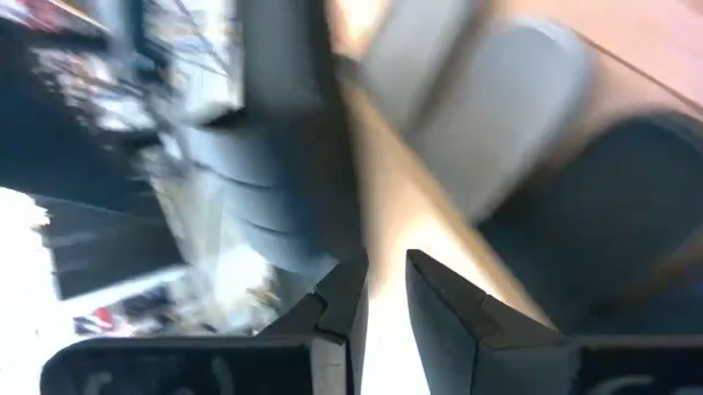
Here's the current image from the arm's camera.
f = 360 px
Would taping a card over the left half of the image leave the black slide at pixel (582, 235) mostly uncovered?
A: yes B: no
A: yes
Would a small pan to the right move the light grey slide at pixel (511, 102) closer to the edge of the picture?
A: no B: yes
A: no
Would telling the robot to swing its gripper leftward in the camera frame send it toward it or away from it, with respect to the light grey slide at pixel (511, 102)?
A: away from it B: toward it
A: away from it
